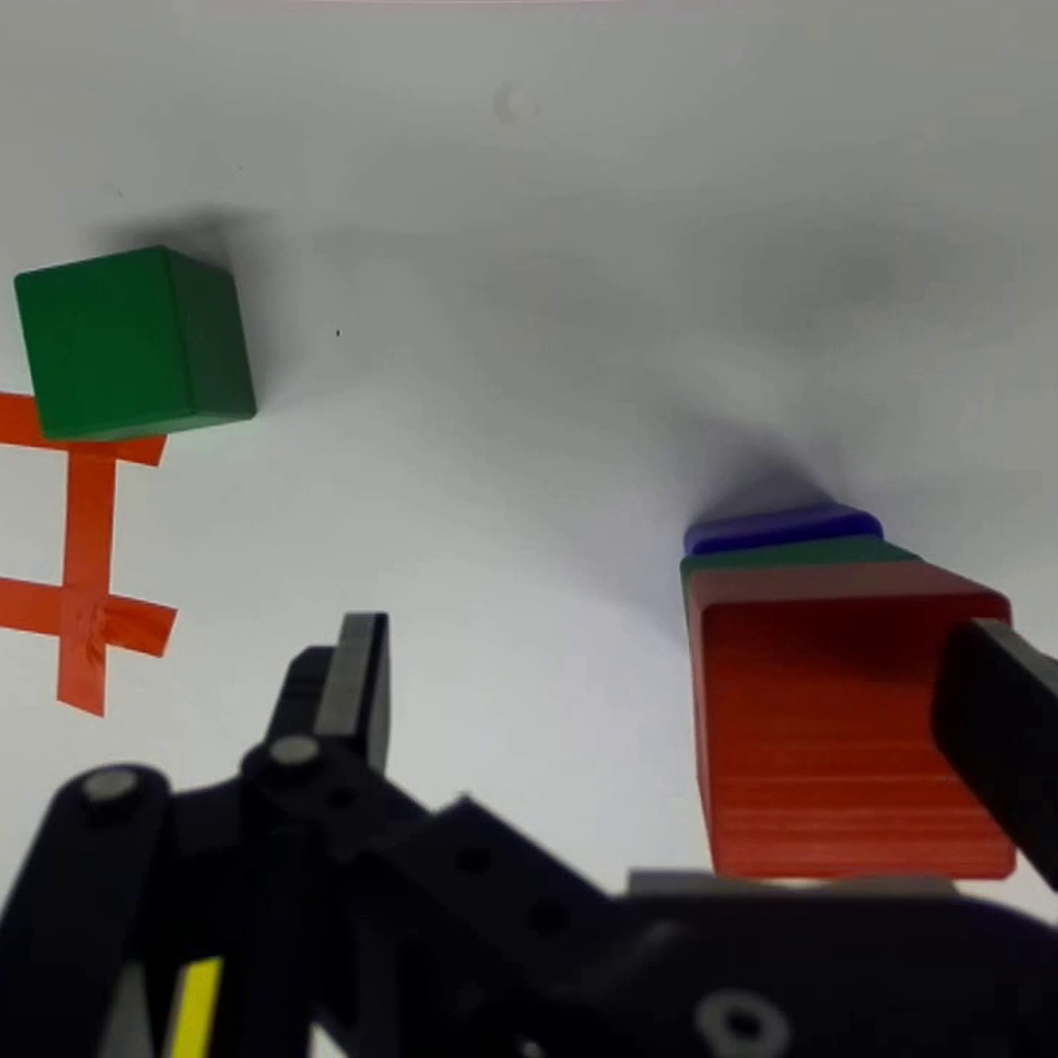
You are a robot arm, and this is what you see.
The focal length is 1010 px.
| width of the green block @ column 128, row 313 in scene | 0.07m |
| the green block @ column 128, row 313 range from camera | 0.29m |
